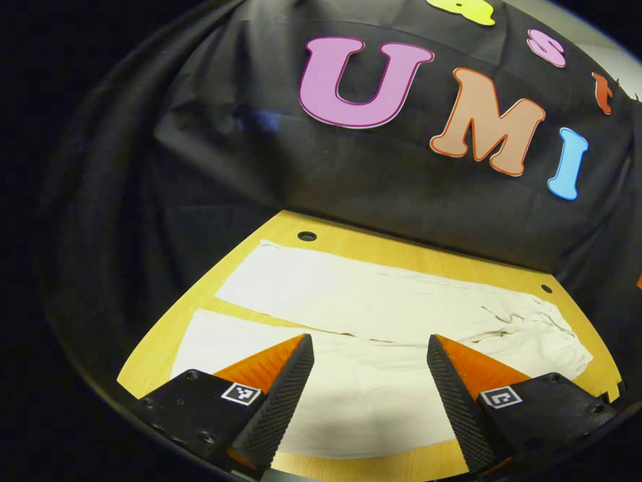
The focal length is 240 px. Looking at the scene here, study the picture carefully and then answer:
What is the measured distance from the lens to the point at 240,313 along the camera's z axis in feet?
1.113

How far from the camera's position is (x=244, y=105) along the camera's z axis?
487 mm

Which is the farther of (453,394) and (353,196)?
(353,196)

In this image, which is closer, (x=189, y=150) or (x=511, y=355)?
(x=511, y=355)

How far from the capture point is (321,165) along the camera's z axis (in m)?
0.575

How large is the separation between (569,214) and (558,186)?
10.8 centimetres

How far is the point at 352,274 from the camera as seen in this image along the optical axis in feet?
1.528

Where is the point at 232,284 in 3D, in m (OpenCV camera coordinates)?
(-0.164, 0.087, 0.395)

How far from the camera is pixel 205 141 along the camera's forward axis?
52.6 cm

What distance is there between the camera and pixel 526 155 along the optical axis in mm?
381

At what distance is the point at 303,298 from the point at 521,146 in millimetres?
657

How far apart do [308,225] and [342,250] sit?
155 mm

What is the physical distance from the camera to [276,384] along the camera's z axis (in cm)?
8.5

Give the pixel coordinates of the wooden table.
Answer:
[152, 353]

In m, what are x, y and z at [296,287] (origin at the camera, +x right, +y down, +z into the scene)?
(-0.047, 0.095, 0.410)

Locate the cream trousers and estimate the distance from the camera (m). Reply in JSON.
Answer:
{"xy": [375, 316], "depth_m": 0.358}

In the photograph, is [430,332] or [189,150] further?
[189,150]

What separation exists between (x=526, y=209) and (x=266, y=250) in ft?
2.289

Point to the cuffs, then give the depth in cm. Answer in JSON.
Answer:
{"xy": [231, 295], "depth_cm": 36.9}

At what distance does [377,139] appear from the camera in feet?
1.614

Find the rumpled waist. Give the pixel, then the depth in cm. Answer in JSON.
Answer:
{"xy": [548, 337], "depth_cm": 25.6}
